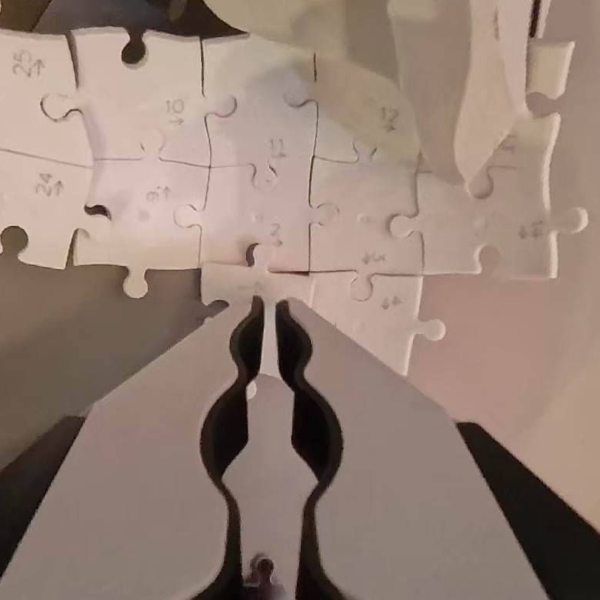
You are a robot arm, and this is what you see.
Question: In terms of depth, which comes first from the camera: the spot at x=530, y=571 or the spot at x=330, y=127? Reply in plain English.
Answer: It looks like the spot at x=530, y=571 is nearer.

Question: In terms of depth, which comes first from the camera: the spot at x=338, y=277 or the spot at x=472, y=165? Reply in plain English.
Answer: It looks like the spot at x=472, y=165 is nearer.

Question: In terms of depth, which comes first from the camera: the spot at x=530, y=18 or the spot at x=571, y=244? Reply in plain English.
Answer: It looks like the spot at x=530, y=18 is nearer.

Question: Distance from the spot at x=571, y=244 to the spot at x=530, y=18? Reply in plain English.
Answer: Close to 3.5 inches.

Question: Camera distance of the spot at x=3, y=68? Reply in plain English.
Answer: Around 4.7 inches.

